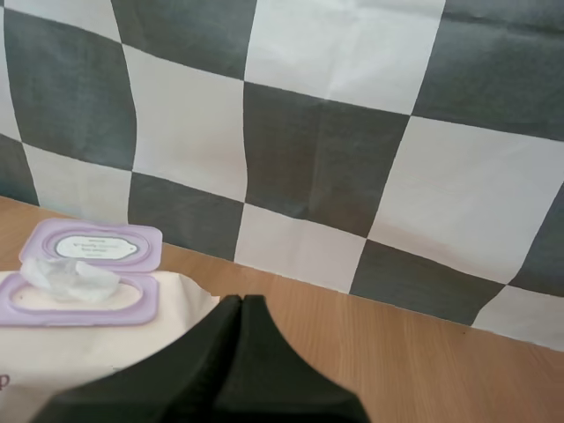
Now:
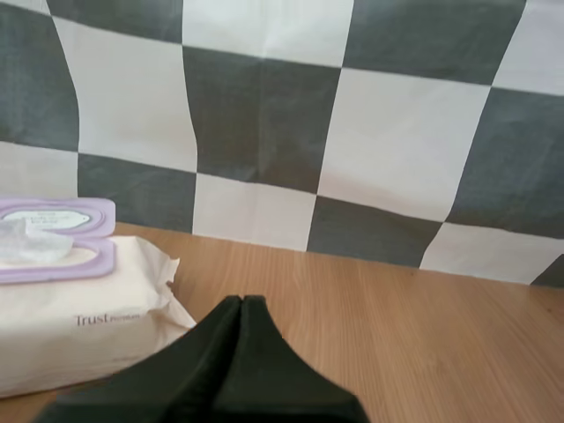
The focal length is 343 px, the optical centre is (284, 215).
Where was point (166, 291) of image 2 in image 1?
hidden
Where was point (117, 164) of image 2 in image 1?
[168, 186]
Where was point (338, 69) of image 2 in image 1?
[407, 116]
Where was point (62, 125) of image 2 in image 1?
[120, 145]
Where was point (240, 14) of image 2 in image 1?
[307, 53]
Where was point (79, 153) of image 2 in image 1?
[133, 172]
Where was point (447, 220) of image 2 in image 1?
[511, 283]
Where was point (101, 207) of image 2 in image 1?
[149, 237]
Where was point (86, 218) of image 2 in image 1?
[134, 248]
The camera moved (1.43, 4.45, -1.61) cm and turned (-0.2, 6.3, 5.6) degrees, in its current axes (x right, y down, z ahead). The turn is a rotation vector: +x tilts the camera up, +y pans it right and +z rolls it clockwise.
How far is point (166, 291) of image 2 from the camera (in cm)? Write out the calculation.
Match in image 1: hidden, so can't triangulate
Estimated depth ~ 28.8 cm
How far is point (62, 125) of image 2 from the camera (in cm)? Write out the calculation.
Match in image 1: (120, 145)
Lens distortion: small
With the camera's turn undone = (120, 145) rotated by (0.2, -6.3, -5.6) degrees = (64, 159)
Parallax in y = 159 - 125 = 34 px
Pixels from centre = 159 - 215 = -56 px
Depth = (focal length * move down - pixels from centre * move ahead) / parallax = (343 * 4.45 - (-56) * (-1.61)) / 34 = (1526.35 - 90.16) / 34 = 1436.19 / 34 = 42.2 cm
